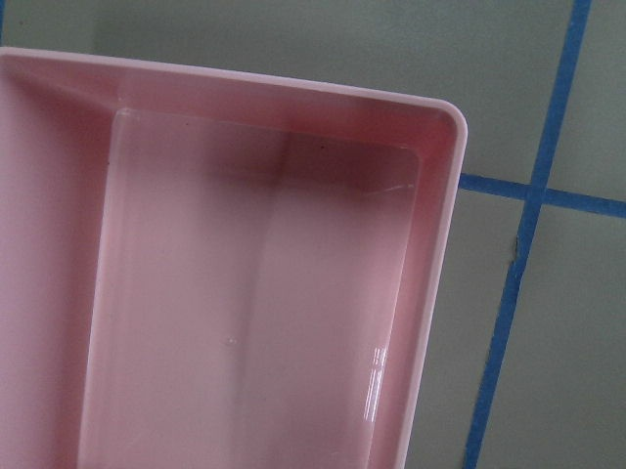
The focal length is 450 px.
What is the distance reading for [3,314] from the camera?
269 mm

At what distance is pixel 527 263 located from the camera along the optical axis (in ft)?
0.98

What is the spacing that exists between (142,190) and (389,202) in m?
0.18

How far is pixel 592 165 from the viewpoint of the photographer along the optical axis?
0.29 meters

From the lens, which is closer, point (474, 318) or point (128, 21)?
point (474, 318)

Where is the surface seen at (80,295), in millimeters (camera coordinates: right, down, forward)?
(-171, 46, 330)

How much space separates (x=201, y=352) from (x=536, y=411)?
0.24 meters

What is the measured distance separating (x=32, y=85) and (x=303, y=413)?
273 mm

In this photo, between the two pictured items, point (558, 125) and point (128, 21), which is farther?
point (128, 21)

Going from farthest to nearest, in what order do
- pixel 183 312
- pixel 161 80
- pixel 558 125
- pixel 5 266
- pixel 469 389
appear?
pixel 183 312 → pixel 469 389 → pixel 558 125 → pixel 5 266 → pixel 161 80

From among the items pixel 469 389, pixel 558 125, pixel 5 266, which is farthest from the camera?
pixel 469 389

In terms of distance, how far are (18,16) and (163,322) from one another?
25.7 centimetres

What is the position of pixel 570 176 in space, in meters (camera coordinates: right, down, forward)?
(0.164, -0.036, 0.290)

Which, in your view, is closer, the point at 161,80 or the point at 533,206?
the point at 161,80

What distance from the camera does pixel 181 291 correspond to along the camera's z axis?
13.09 inches

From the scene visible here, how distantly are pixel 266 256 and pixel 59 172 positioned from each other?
14.5 cm

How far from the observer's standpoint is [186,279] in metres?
0.33

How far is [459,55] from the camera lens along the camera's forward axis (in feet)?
0.96

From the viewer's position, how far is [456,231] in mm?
303

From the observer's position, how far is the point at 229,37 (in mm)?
316

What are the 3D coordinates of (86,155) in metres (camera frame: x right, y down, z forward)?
(-0.157, -0.053, 0.312)

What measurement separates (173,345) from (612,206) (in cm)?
31.5

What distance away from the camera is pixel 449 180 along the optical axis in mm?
201
